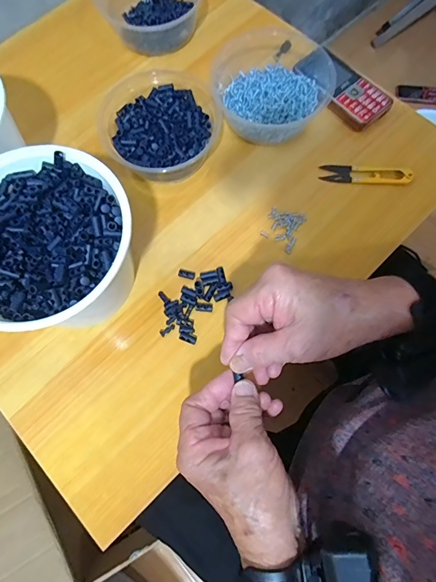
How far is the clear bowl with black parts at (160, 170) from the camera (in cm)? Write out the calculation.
Opposite edges: (98, 125), (222, 125)
Real span ≈ 14.8 cm
Span in pixels = 222 - 98 = 124 px
Focal length ≈ 370 px
Distance from the camera = focal length * real span / span in pixels = 370 * 14.8 / 124 = 44.2 cm
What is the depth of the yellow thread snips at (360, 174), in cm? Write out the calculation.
Opposite edges: (322, 173), (413, 179)
Real span ≈ 10.9 cm
Span in pixels = sqrt((413 - 322)^2 + (179 - 173)^2) = 91 px
Distance from the camera = focal length * real span / span in pixels = 370 * 10.9 / 91 = 44.3 cm
